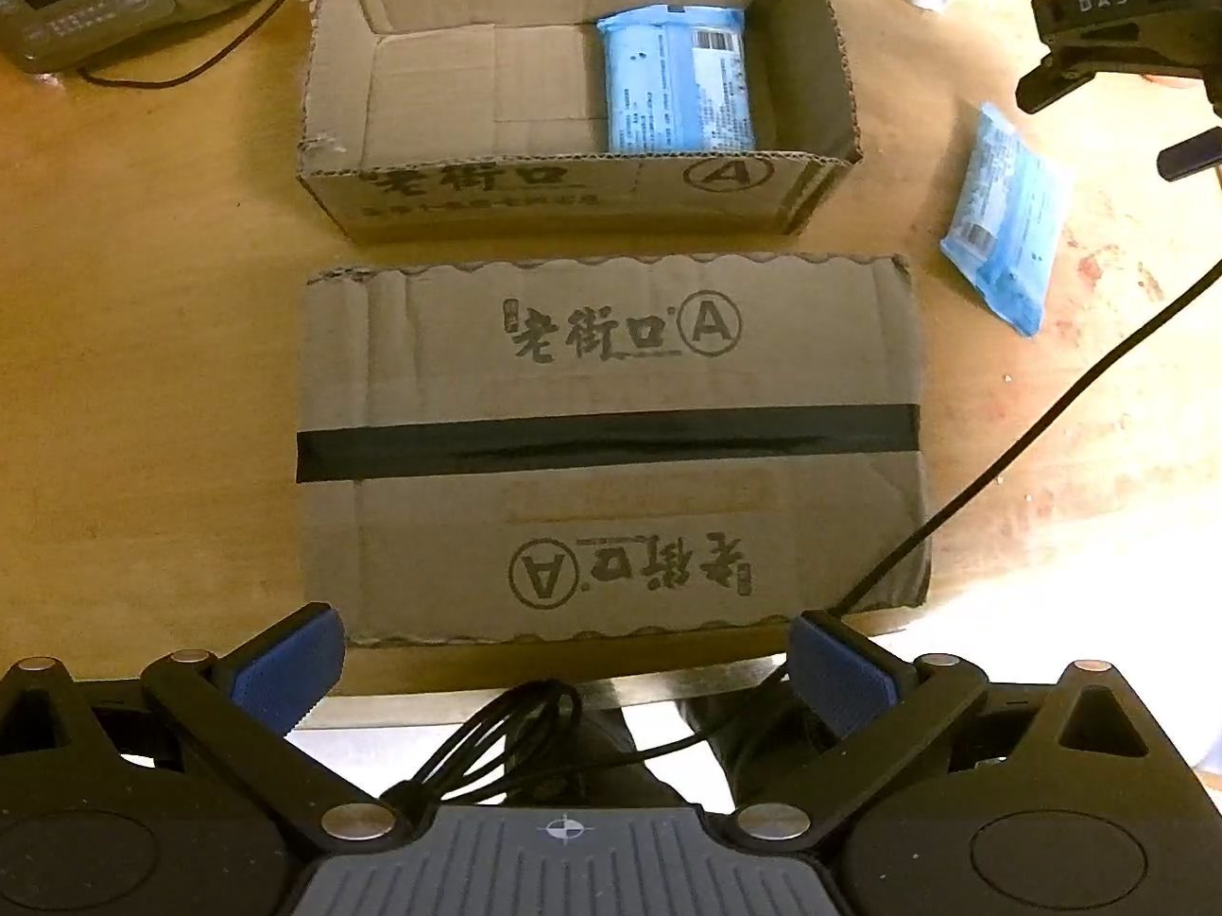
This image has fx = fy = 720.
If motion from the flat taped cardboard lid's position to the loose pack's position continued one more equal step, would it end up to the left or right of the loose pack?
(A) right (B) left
A
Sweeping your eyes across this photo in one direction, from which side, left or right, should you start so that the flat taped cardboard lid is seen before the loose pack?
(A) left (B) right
A
